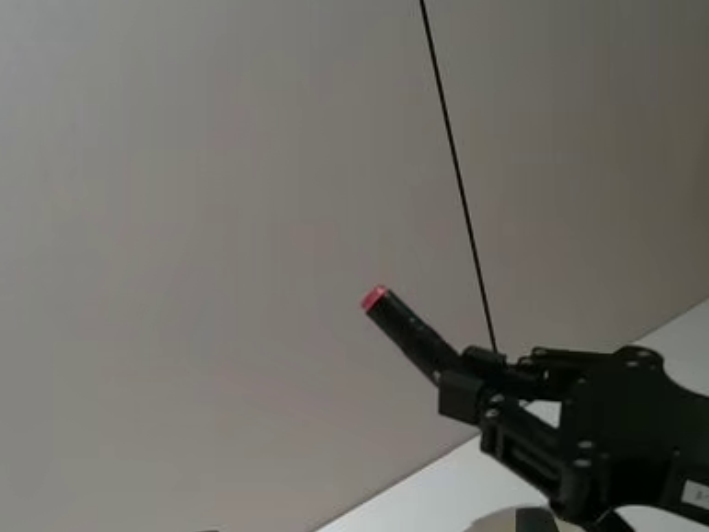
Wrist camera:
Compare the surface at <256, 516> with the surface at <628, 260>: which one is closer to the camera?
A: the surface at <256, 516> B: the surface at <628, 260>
A

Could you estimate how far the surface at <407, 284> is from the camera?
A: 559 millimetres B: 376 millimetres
A

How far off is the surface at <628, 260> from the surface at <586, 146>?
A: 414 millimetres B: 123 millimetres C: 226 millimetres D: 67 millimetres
B

